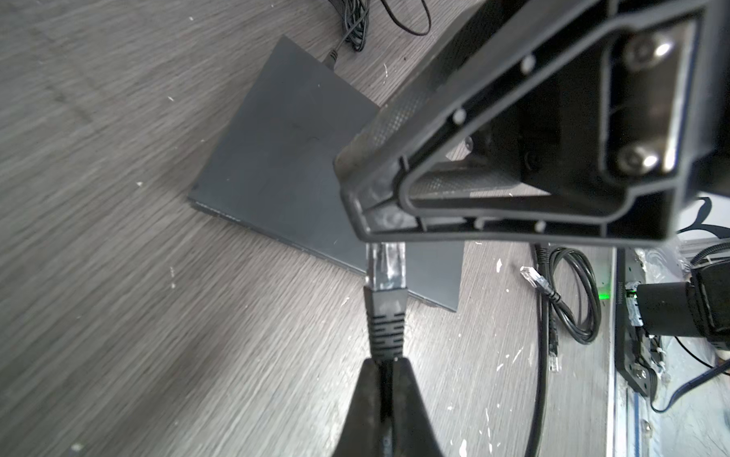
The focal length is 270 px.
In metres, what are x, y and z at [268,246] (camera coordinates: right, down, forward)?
(-0.051, 0.009, 0.151)

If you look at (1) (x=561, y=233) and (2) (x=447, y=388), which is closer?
(1) (x=561, y=233)

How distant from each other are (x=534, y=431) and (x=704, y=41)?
0.274 m

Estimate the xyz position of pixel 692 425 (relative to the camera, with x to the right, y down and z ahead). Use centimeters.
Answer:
(49.7, 28.1, 38.6)

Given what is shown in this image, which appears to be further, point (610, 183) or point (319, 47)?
point (319, 47)

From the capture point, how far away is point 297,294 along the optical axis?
0.154 meters

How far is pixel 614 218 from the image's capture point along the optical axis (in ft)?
0.210

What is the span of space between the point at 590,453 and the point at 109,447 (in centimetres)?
36.8

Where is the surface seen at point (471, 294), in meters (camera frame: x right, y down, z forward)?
(0.089, 0.050, 0.221)

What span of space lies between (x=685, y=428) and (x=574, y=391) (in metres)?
0.304

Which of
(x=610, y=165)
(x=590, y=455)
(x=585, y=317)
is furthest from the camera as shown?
(x=585, y=317)

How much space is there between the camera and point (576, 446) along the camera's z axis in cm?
24.7

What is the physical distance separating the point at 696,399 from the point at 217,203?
73.6 centimetres

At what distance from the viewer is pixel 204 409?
0.124 meters

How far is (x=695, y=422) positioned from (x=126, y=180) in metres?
0.740

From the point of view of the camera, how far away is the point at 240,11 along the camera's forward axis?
0.172 meters

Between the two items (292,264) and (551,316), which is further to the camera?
(551,316)

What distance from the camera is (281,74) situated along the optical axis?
5.82 inches

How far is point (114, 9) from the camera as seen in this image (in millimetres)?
139

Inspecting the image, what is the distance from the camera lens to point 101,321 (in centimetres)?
11.5

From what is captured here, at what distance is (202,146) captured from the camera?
14.6cm

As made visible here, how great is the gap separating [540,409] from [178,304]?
0.283 metres

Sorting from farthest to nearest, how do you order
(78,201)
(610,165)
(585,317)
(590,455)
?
1. (585,317)
2. (590,455)
3. (78,201)
4. (610,165)
